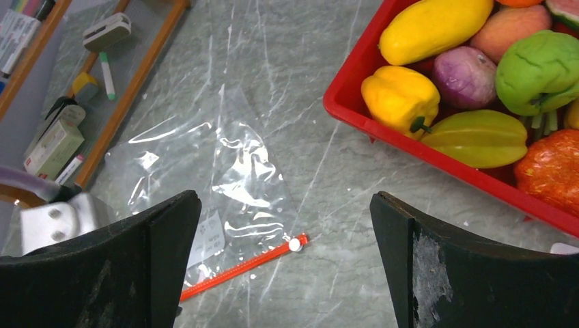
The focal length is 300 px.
I want to know how far pixel (110, 183) is from the camera.
(A) 54 cm
(B) 32 cm
(C) 92 cm
(D) 157 cm
(A) 54 cm
Depth of pixel (367, 63) from the viewer?
(A) 34 cm
(B) 72 cm
(C) 16 cm
(D) 151 cm
(A) 34 cm
Is pixel (496, 70) nearer than 21 cm to the camera or not?
(A) Yes
(B) No
(B) No
Distance from pixel (496, 70) to pixel (504, 226)?
(A) 16 cm
(B) 59 cm
(C) 31 cm
(A) 16 cm
Judging from the image, how far is pixel (269, 288) from pixel (239, 180)?
(A) 16 cm
(B) 10 cm
(C) 25 cm
(D) 40 cm
(A) 16 cm
Is it more than 19 cm from the camera to pixel (269, 288)?
(A) Yes
(B) No
(A) Yes
